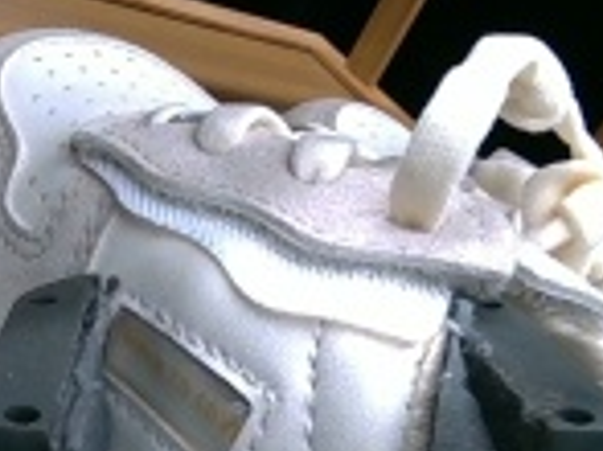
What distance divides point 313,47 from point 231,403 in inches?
15.63

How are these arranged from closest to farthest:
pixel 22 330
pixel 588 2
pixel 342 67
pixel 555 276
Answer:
1. pixel 22 330
2. pixel 555 276
3. pixel 342 67
4. pixel 588 2

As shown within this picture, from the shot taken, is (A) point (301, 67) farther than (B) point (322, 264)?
Yes

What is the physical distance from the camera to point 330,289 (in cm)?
9.7

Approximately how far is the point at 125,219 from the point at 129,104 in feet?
0.159

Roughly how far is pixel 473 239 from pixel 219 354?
0.104 ft

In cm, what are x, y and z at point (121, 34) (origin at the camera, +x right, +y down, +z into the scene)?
(-7.5, -7.8, 36.6)

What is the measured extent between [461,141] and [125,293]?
1.62 inches

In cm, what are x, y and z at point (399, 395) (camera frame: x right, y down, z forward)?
(1.0, 1.8, 9.2)

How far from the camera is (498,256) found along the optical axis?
4.02 inches

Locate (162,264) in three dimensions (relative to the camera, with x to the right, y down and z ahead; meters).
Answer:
(-0.016, 0.005, 0.102)

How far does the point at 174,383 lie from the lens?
0.309ft

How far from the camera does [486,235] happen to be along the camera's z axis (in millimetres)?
107

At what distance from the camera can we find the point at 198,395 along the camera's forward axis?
93mm

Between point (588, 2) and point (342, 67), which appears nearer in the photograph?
point (342, 67)

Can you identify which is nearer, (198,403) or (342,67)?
(198,403)

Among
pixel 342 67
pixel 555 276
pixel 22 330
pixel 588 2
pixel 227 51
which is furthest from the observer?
pixel 588 2

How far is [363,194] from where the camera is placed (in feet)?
0.366

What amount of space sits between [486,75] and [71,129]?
0.219ft

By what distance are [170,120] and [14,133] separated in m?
0.024

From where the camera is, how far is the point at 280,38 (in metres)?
0.459

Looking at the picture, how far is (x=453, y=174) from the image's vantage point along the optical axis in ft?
0.328

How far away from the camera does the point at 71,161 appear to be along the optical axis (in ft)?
0.416
